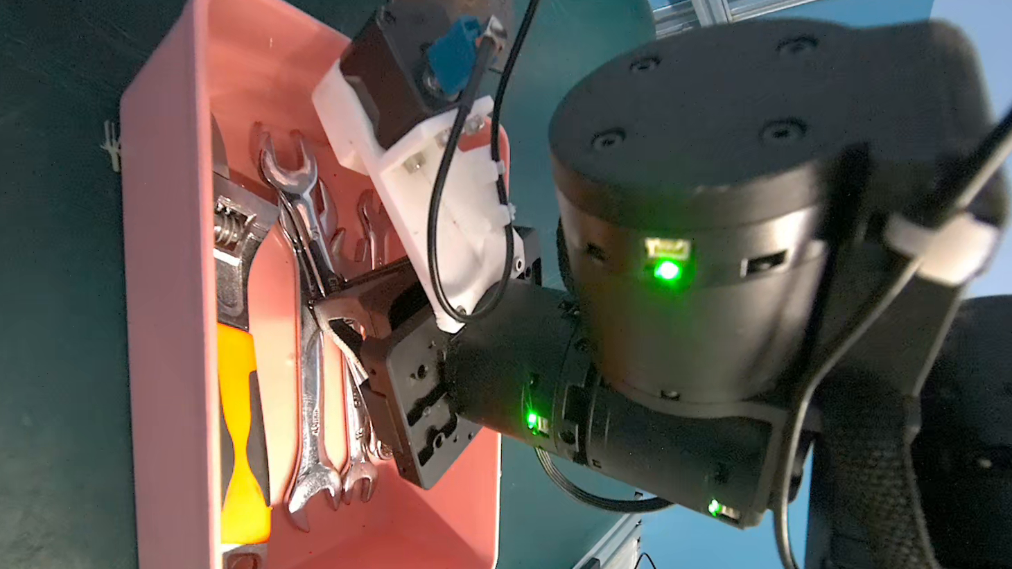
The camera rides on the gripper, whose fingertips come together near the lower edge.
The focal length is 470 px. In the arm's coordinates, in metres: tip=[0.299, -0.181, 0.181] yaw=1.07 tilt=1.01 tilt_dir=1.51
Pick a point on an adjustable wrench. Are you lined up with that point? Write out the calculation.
Adjustable wrench: at (235, 374)
Going straight down, the gripper lands at: (149, 411)
Offset right in the image ≈ 0.027 m
Offset up in the image ≈ 0.011 m
Image right, in the arm's axes = (cos(yaw), sin(yaw)) = (cos(1.07), sin(1.07)) = (0.480, 0.877)
Image up, in the arm's axes = (-sin(yaw), cos(yaw)) = (-0.877, 0.480)
Move = offset right · image right + offset up · image up = 0.027 · (0.480, 0.877) + 0.011 · (-0.877, 0.480) = (0.003, 0.029) m
New position = tip + move = (0.299, -0.181) + (0.003, 0.029) = (0.302, -0.152) m
Distance to move = √(0.003² + 0.029²) = 0.029 m
Lined up (within 0.02 m)? 0.029 ≥ 0.02, so no
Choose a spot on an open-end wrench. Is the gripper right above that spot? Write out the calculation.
Open-end wrench: at (301, 211)
Going straight down, the gripper lands at: (149, 411)
Offset right in the image ≈ 0.065 m
Offset up in the image ≈ 0.079 m
Image right, in the arm's axes = (cos(yaw), sin(yaw)) = (cos(1.07), sin(1.07)) = (0.480, 0.877)
Image up, in the arm's axes = (-sin(yaw), cos(yaw)) = (-0.877, 0.480)
Move = offset right · image right + offset up · image up = 0.065 · (0.480, 0.877) + 0.079 · (-0.877, 0.480) = (-0.038, 0.095) m
New position = tip + move = (0.299, -0.181) + (-0.038, 0.095) = (0.261, -0.086) m
Distance to move = √((-0.038)² + 0.095²) = 0.102 m
Lined up (within 0.02 m)? 0.102 ≥ 0.02, so no
